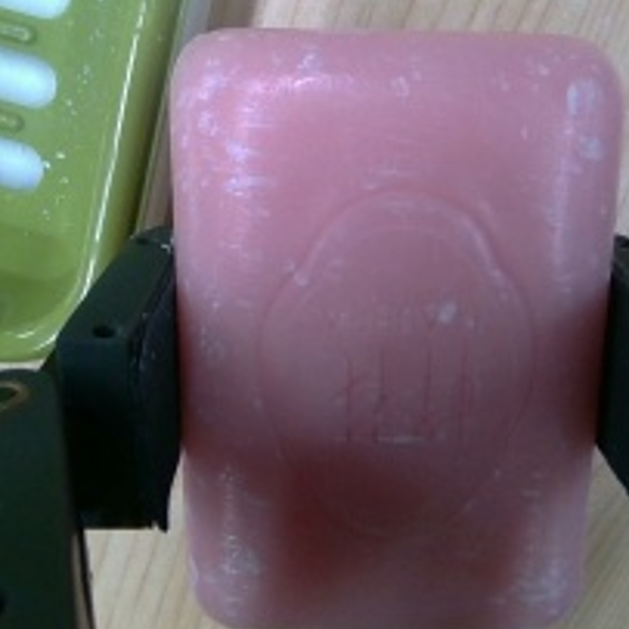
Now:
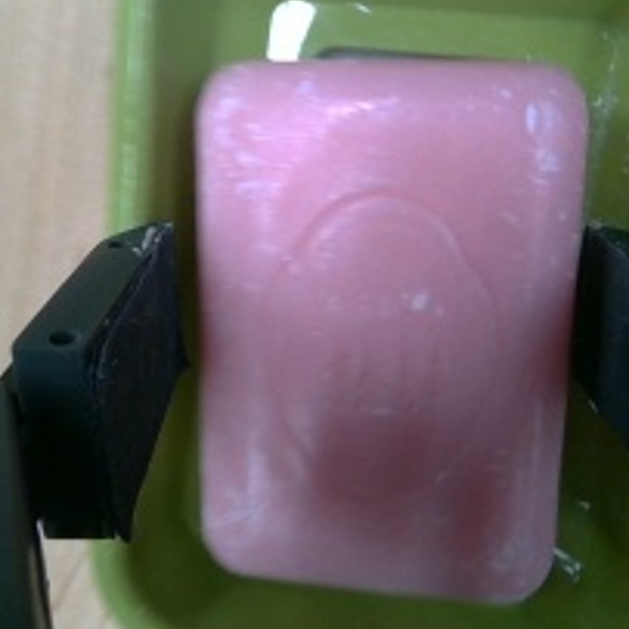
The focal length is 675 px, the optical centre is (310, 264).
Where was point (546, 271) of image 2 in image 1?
moved
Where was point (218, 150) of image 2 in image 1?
moved
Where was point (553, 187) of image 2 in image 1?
moved
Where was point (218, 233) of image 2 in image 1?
moved
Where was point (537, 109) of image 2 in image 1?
moved
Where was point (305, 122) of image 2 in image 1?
moved
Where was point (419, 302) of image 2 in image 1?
moved
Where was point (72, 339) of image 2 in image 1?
on the gripper
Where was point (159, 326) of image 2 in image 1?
on the gripper
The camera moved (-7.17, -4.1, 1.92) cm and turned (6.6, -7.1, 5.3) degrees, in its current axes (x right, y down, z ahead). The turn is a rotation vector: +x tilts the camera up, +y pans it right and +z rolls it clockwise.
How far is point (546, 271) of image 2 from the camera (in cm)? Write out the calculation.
Match in image 1: it moved, so can't triangulate
Depth ≈ 7.6 cm
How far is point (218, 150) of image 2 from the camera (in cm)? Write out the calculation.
Match in image 1: it moved, so can't triangulate
Depth ≈ 8.0 cm
